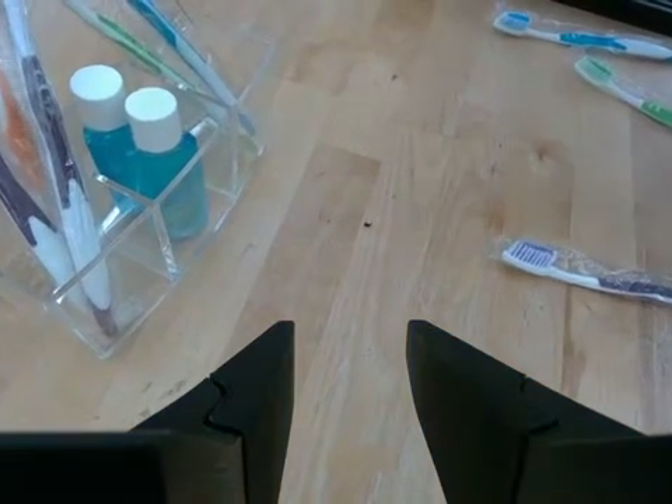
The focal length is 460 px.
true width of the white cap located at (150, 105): 2.1 cm
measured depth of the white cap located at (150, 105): 19.7 cm
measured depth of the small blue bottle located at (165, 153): 20.6 cm
